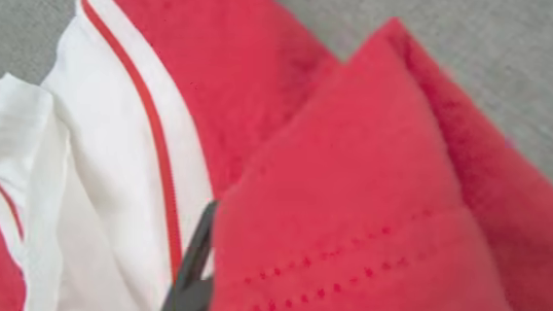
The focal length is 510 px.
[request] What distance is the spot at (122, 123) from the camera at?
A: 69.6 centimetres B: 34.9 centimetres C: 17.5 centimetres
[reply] C: 17.5 centimetres
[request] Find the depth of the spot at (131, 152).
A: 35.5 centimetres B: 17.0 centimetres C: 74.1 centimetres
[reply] B: 17.0 centimetres
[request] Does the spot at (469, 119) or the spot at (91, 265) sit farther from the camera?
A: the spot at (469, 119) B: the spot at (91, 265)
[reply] B: the spot at (91, 265)
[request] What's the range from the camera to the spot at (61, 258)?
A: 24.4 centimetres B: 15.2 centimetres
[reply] B: 15.2 centimetres
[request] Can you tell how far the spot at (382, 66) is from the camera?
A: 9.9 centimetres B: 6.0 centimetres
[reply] A: 9.9 centimetres
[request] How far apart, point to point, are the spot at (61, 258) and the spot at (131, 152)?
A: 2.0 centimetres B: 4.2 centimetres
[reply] B: 4.2 centimetres
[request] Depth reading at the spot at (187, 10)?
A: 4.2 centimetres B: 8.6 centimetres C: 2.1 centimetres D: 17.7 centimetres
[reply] D: 17.7 centimetres
